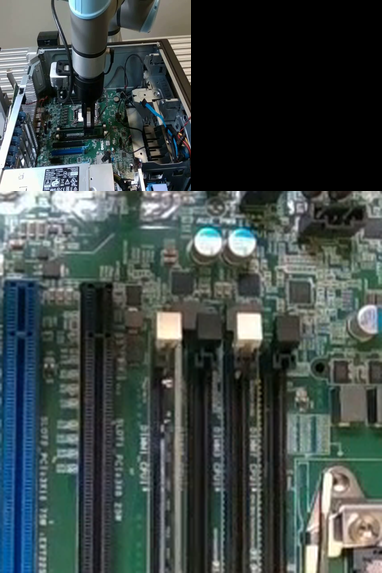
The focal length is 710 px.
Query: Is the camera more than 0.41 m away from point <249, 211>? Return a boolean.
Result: false
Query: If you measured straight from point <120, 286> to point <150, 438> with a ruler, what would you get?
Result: 0.044 m
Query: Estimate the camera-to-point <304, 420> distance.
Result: 0.202 m
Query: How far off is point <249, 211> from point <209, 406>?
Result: 0.058 m
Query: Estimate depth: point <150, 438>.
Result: 0.194 m
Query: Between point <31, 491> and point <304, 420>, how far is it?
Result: 0.079 m
